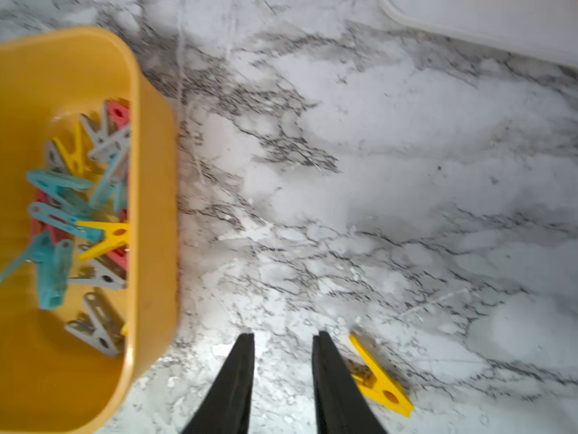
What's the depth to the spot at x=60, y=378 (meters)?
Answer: About 0.205 meters.
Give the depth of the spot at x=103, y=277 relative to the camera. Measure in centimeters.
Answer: I'd say 19.9 centimeters.
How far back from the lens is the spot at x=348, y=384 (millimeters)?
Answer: Depth: 70 millimeters.
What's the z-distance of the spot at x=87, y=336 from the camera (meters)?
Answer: I'd estimate 0.195 meters.
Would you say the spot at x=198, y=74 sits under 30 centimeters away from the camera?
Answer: Yes
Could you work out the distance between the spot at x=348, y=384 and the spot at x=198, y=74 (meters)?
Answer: approx 0.245 meters
